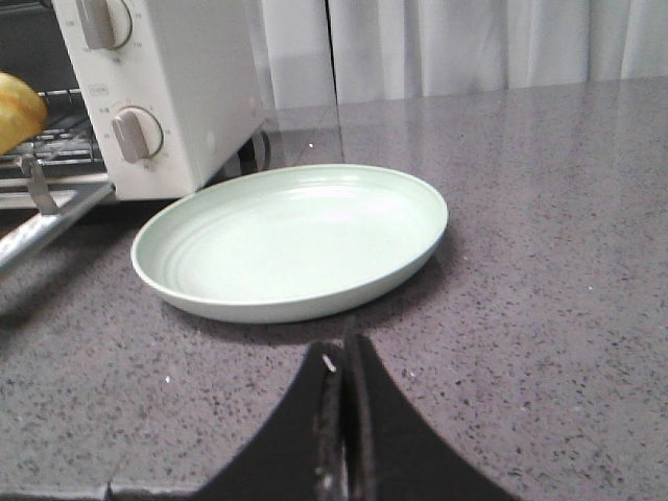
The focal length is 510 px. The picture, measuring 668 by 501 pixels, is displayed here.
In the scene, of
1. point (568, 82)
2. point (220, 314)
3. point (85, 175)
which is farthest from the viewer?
point (568, 82)

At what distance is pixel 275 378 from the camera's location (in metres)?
0.24

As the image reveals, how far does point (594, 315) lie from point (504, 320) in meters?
0.04

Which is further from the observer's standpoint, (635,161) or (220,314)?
(635,161)

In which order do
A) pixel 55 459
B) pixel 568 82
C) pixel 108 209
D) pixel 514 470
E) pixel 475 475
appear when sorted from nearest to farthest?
pixel 475 475, pixel 514 470, pixel 55 459, pixel 108 209, pixel 568 82

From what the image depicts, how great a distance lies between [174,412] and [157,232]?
6.04 inches

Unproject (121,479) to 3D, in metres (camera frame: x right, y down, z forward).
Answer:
(-0.080, 0.092, 0.199)

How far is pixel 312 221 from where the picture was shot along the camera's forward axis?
38.0cm

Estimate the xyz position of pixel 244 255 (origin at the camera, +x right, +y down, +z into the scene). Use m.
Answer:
(-0.058, 0.011, 0.345)

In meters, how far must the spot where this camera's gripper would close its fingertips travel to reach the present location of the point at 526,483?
0.10

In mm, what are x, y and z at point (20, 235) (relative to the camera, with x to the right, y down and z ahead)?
(-194, -2, 324)

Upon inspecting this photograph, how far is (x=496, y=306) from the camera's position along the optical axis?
26.9cm

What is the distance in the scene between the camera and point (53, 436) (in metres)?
0.22

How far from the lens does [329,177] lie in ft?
1.35

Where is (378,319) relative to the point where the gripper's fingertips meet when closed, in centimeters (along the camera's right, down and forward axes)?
(2.2, 1.1, 15.3)

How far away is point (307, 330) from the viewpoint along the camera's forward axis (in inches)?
10.51

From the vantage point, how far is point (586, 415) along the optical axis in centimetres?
20.0

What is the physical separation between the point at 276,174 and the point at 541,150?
24.6 centimetres

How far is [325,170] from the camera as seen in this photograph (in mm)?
413

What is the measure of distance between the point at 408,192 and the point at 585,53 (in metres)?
0.46

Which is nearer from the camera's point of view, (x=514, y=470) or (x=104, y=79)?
(x=514, y=470)

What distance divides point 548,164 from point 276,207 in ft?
0.77

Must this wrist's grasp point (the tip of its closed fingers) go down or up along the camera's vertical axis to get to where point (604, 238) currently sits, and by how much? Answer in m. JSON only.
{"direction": "up", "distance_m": 0.032}

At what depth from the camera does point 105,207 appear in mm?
468

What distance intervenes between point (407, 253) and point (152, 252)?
0.533 feet

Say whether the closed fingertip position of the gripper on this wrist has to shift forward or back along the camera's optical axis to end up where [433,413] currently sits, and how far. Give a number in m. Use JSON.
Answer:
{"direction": "forward", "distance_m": 0.093}
